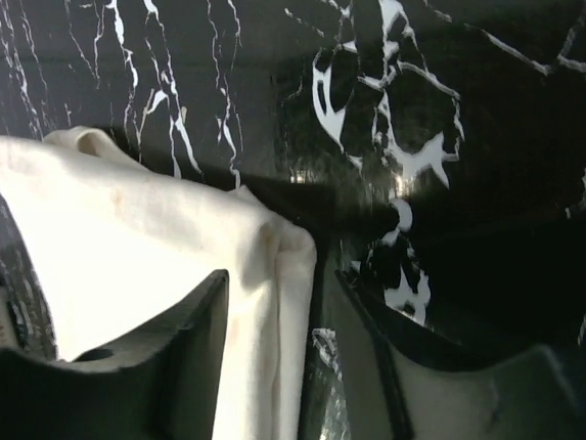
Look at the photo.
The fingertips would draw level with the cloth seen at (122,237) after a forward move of 0.05 metres.
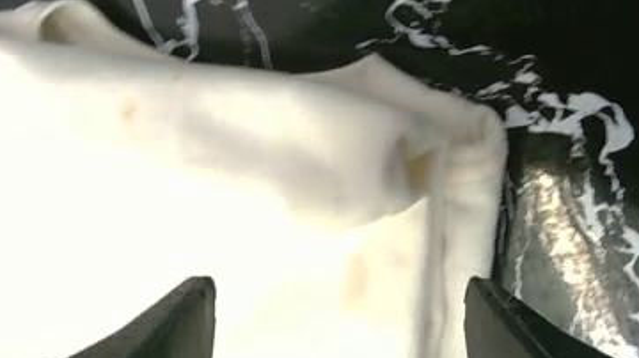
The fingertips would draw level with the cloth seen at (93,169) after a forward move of 0.08 metres.
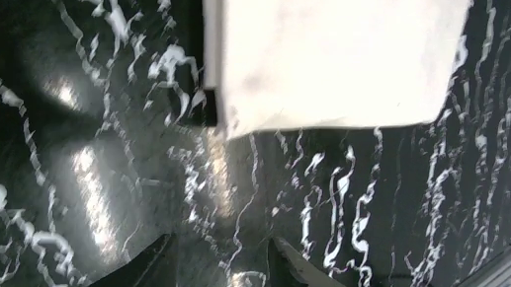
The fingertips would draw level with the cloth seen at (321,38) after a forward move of 0.15 metres.
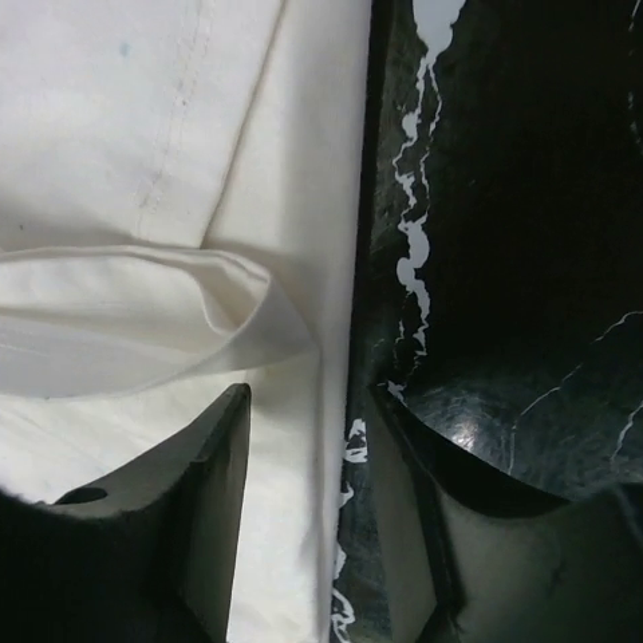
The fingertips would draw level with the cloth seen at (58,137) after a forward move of 0.05 metres.
